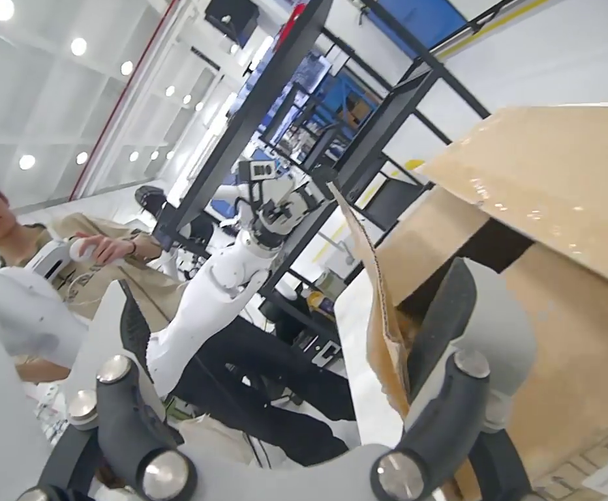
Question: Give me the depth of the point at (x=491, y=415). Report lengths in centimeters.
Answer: 7.3 cm

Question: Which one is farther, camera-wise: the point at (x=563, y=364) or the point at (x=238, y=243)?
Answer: the point at (x=238, y=243)

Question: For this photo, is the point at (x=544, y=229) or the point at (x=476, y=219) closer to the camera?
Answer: the point at (x=544, y=229)

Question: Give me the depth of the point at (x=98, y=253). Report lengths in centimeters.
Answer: 90.9 cm

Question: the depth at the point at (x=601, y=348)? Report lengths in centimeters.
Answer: 14.0 cm

